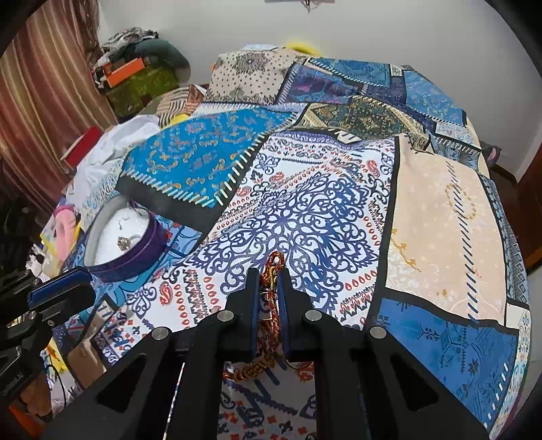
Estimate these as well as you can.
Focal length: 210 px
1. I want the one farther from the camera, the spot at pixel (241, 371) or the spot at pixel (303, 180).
spot at pixel (303, 180)
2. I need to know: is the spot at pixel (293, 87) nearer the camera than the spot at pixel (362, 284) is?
No.
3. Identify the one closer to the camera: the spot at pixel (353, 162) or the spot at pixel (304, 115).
spot at pixel (353, 162)
